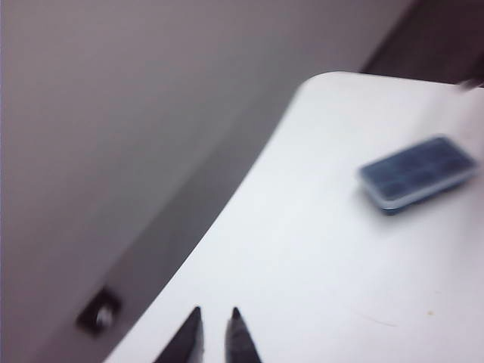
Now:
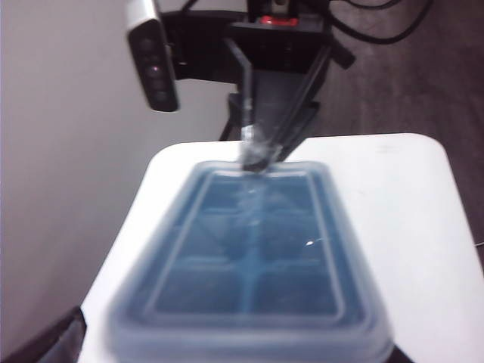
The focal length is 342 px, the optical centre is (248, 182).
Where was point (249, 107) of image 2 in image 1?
moved
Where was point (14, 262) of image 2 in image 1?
[165, 155]
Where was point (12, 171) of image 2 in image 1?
[176, 74]
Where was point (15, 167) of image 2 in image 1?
[178, 71]
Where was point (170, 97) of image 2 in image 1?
moved
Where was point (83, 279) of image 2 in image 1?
[211, 184]
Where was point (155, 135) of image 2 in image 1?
[296, 62]
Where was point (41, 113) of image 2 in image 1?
[205, 22]
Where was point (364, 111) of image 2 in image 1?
out of view
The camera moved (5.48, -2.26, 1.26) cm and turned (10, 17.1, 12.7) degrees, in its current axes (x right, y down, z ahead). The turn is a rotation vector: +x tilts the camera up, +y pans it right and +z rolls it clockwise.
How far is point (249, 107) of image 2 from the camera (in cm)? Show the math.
Same point in image 1: it moved, so can't triangulate
Depth by eye ≈ 18.9 cm
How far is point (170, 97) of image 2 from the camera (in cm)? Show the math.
Same point in image 1: it moved, so can't triangulate
Depth by eye ≈ 23.3 cm
